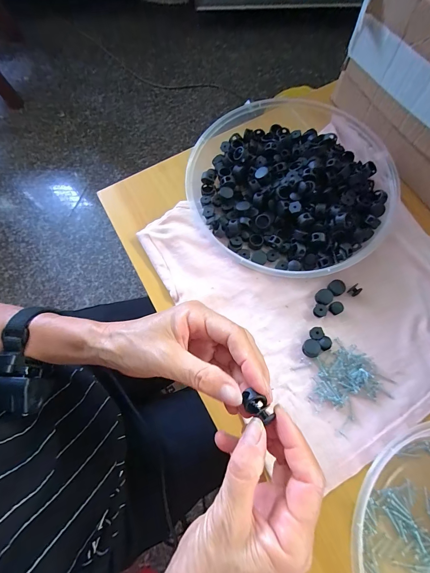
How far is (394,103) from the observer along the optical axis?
12.36 inches

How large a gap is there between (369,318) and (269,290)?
0.110 meters

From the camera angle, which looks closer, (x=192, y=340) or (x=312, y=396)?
(x=192, y=340)

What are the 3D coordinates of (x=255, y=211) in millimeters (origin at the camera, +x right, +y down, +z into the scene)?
(47, -88, 326)

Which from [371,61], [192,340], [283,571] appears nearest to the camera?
[283,571]

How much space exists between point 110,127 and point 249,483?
119.5 centimetres

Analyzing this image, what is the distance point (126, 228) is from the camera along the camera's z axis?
353 mm

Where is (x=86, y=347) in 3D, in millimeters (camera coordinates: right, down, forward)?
(-109, 51, 237)

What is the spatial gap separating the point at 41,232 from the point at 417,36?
1030 mm

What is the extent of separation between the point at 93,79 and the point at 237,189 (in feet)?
3.907

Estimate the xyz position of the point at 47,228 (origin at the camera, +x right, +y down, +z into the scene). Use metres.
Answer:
(-0.563, -0.194, 0.943)

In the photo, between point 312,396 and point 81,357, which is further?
point 312,396

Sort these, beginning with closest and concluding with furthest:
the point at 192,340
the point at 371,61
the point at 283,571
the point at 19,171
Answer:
the point at 283,571 < the point at 192,340 < the point at 371,61 < the point at 19,171

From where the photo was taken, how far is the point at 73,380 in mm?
337

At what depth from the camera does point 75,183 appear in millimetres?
1007

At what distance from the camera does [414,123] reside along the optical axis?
0.303 meters

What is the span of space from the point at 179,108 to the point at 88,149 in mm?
380

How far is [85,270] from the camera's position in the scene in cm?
90.3

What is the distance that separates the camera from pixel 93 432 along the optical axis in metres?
0.313

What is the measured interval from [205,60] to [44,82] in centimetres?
64.0

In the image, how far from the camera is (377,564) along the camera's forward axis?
0.236 metres

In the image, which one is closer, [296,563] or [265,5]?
[296,563]

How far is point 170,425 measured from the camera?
40.2 cm
